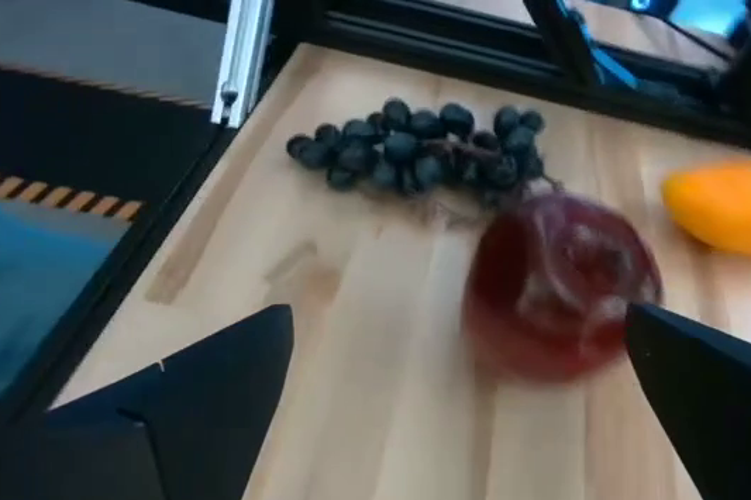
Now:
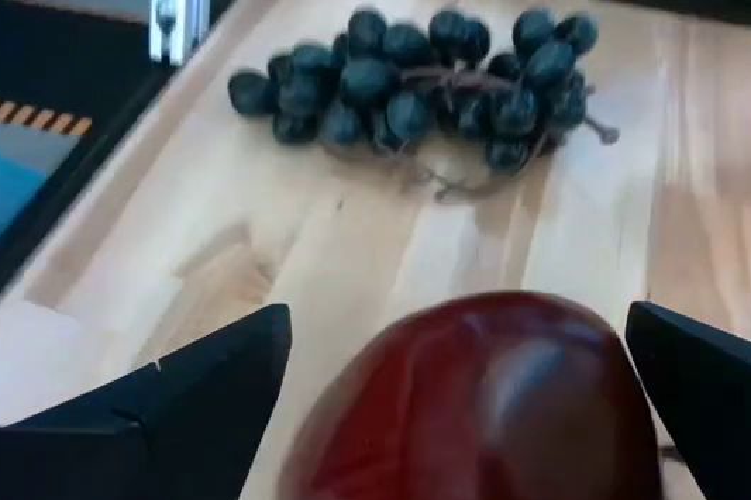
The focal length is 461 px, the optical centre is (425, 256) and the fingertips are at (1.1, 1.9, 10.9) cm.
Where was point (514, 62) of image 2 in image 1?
[493, 138]
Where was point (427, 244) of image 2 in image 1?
[444, 258]
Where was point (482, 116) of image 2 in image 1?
[479, 172]
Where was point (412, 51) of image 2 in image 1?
[431, 128]
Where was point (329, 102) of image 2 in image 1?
[375, 160]
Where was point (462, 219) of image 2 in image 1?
[465, 241]
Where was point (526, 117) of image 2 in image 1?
[512, 173]
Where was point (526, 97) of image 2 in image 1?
[511, 160]
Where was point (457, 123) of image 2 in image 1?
[461, 176]
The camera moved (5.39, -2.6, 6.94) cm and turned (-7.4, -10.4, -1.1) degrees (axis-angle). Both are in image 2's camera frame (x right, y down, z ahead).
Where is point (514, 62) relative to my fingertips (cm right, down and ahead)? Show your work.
Same point in image 1: (493, 138)
Lens distortion: small
Without the rotation = (493, 138) rotated by (7.4, 10.4, 1.1) degrees = (590, 67)
Shift in x = 590 - 514 = 76 px
Pixels from centre = 590 - 425 = 165 px
Depth = (focal length * move right - pixels from centre * move ahead) / shift = (461 * 5.39 - 165 * 6.94) / 76 = (2484.79 - 1145.1) / 76 = 1339.69 / 76 = 17.6 cm
Right of the camera = (x - centre x) * depth / focal length = (514 - 425) * 17.6 / 461 = 3.4 cm
Down from the camera = (y - centre y) * depth / focal length = (62 - 256) * 17.6 / 461 = -7.4 cm
From the fingertips = (right, down, depth) - fingertips = (3.4, -7.4, 17.6) - (1.1, 1.9, 10.9) = (2.3, -9.3, 6.7) cm
Between the fingers? no
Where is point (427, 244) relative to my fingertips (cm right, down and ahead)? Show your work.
Same point in image 1: (444, 258)
Lens distortion: small
Without the rotation = (444, 258) rotated by (7.4, 10.4, 1.1) degrees = (531, 199)
Shift in x = 531 - 427 = 104 px
Pixels from centre = 531 - 425 = 106 px
Depth = (focal length * move right - pixels from centre * move ahead) / shift = (461 * 5.39 - 106 * 6.94) / 104 = (2484.79 - 735.64) / 104 = 1749.15 / 104 = 16.8 cm
Right of the camera = (x - centre x) * depth / focal length = (427 - 425) * 16.8 / 461 = 0.1 cm
Down from the camera = (y - centre y) * depth / focal length = (244 - 256) * 16.8 / 461 = -0.4 cm
From the fingertips = (right, down, depth) - fingertips = (0.1, -0.4, 16.8) - (1.1, 1.9, 10.9) = (-1.0, -2.3, 5.9) cm
Between the fingers? no
